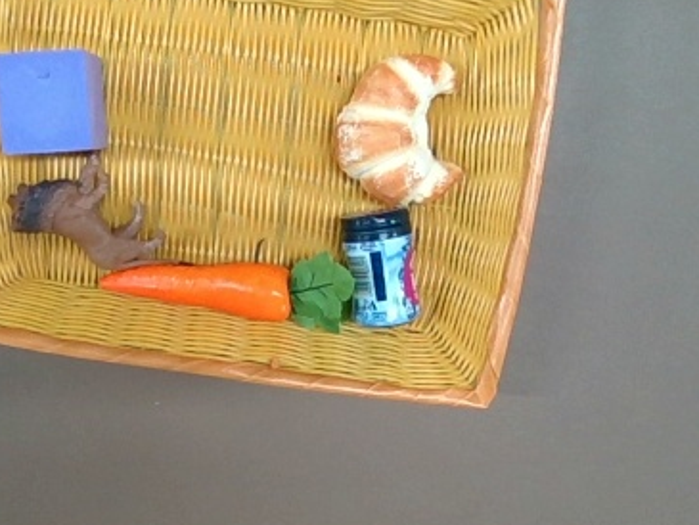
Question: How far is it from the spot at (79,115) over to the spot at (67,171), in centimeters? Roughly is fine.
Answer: 7 cm

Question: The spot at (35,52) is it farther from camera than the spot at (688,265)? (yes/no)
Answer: no

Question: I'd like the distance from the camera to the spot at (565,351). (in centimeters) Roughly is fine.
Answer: 58 cm

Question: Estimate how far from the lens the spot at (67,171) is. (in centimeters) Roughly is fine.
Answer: 52 cm

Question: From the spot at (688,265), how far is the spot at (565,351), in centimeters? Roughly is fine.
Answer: 11 cm

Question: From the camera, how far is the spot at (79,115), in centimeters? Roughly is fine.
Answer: 47 cm

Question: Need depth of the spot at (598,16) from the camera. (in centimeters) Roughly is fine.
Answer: 55 cm

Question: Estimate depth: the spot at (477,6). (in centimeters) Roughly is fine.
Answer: 51 cm

